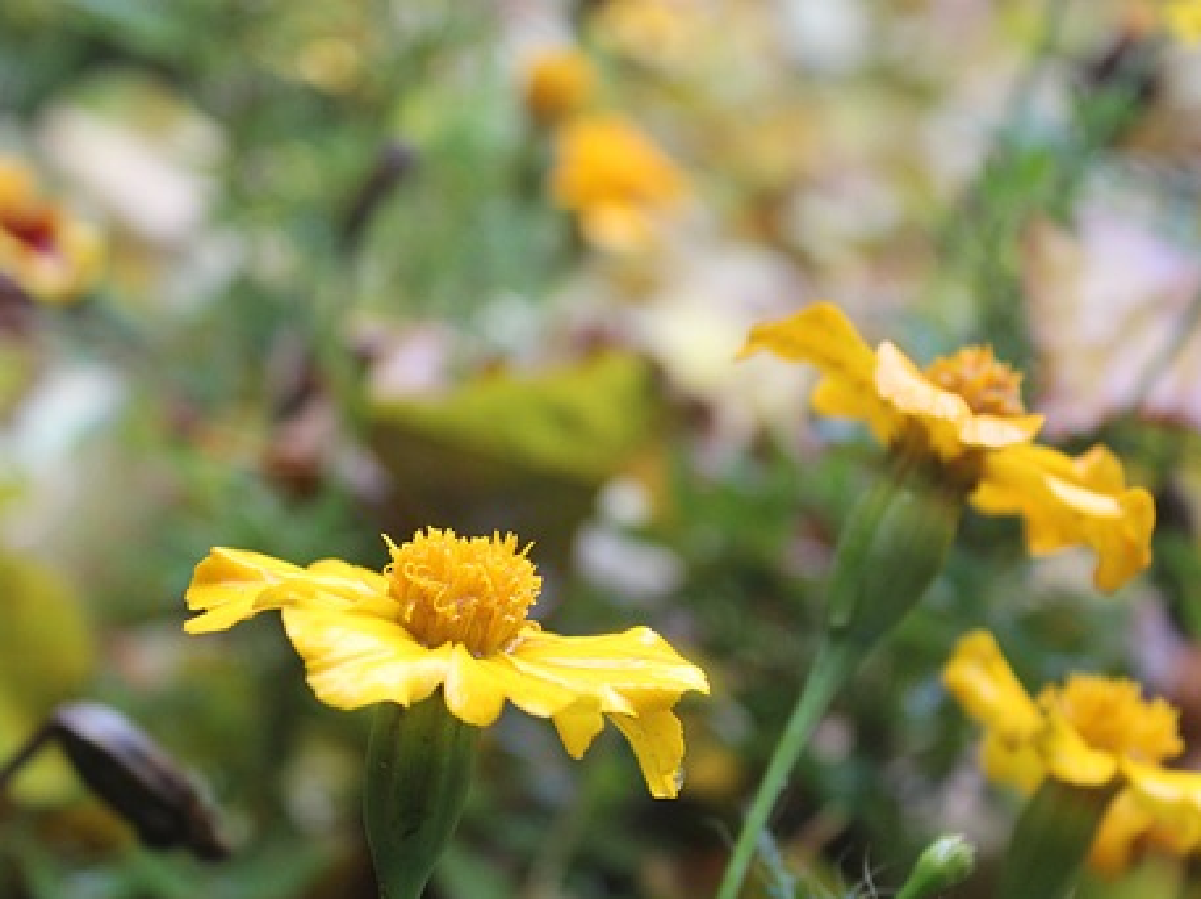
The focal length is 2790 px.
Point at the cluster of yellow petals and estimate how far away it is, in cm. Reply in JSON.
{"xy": [455, 645], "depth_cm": 21.2}
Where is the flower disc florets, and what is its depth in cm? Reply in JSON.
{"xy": [463, 590], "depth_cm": 21.5}
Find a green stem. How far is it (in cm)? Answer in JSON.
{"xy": [781, 768], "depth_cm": 23.8}
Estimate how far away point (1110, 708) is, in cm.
25.6
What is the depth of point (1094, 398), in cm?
34.1
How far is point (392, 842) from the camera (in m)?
0.214
